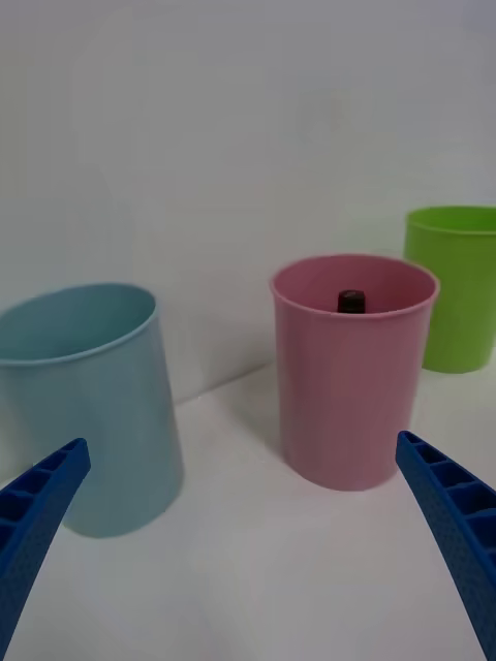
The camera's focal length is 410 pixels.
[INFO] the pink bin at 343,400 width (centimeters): 14
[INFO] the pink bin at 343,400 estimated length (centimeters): 27
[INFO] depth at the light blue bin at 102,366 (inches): 13
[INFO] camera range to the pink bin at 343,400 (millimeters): 386
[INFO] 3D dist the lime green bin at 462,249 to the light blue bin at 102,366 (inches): 18
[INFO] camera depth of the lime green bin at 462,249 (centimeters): 53
